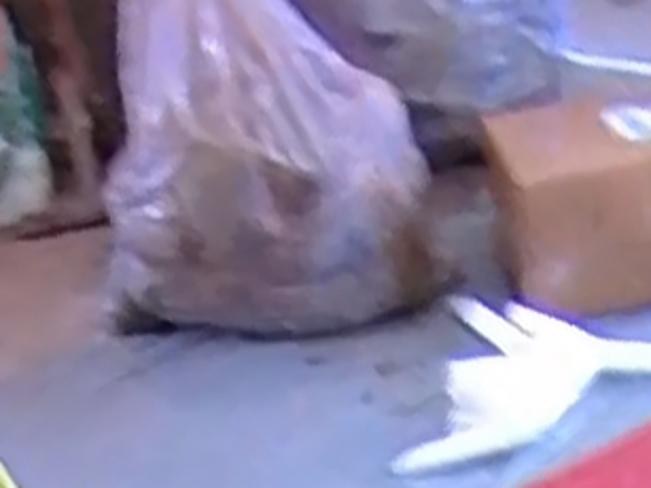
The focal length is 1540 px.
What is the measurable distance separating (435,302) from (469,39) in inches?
16.93

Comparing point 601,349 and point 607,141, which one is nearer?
point 601,349

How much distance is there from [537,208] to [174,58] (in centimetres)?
44.5

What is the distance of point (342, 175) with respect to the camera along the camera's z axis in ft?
4.838

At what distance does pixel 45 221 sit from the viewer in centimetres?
193.0

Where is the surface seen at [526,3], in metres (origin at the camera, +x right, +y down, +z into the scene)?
(0.241, -0.287, 1.860)

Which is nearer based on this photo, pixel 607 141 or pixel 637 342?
pixel 637 342

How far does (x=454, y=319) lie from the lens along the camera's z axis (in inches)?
59.42

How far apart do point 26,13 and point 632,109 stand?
79.2cm

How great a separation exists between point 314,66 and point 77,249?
50.7 cm

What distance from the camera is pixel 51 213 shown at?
1927 mm

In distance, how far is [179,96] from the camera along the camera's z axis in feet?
4.644

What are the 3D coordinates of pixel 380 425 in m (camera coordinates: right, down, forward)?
(0.050, 0.165, 1.397)

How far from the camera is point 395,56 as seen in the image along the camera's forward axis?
1694mm

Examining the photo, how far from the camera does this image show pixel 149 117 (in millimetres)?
1440

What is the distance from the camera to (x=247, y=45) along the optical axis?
1.434 meters

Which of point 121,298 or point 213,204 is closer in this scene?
point 213,204

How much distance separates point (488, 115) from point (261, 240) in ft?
1.454

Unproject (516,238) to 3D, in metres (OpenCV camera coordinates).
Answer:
(0.193, -0.006, 1.558)

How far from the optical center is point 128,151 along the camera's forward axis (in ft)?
4.777

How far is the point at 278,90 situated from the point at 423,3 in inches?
17.53
